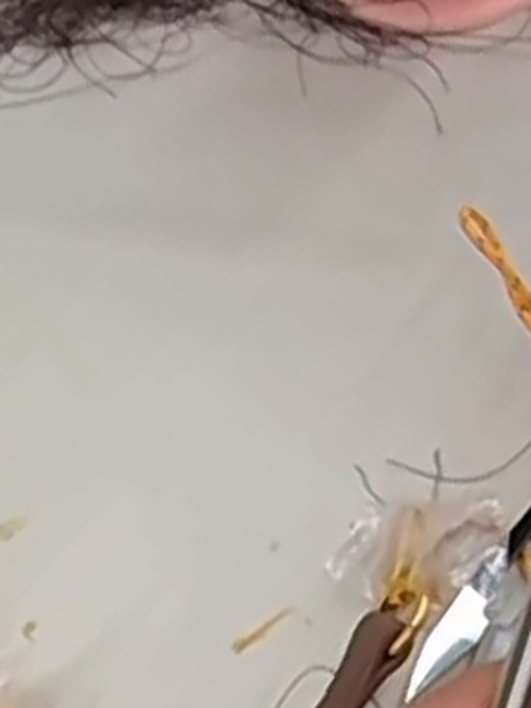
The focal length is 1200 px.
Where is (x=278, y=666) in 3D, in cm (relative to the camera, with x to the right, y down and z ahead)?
(0.4, 8.5, 34.6)

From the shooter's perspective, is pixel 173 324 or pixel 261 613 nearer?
pixel 261 613

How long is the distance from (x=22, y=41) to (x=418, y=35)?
0.17 meters

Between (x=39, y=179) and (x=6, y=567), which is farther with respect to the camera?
(x=39, y=179)

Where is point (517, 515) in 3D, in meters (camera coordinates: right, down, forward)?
(0.076, 0.049, 0.368)

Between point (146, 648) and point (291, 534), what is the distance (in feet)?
0.17

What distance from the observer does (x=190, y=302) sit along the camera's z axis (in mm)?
431

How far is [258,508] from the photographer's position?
1.240ft

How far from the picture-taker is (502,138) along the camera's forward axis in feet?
1.49

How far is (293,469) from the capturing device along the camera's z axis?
385mm

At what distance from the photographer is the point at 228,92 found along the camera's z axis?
0.48 metres

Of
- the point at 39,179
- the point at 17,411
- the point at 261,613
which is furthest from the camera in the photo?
the point at 39,179

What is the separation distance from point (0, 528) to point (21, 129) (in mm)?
175

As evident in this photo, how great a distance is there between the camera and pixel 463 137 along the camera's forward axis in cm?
45.8

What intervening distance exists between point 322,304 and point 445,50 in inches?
5.23

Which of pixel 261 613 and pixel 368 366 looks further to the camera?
pixel 368 366

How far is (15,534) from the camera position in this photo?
37.7 centimetres

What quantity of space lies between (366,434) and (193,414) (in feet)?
0.19

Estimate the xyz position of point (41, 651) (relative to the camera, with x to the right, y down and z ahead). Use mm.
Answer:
(-62, 82, 355)

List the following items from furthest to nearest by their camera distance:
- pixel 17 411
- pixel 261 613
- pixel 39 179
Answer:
pixel 39 179
pixel 17 411
pixel 261 613

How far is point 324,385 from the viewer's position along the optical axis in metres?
0.41

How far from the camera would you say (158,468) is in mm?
390

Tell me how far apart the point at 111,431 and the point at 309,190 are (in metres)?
0.12
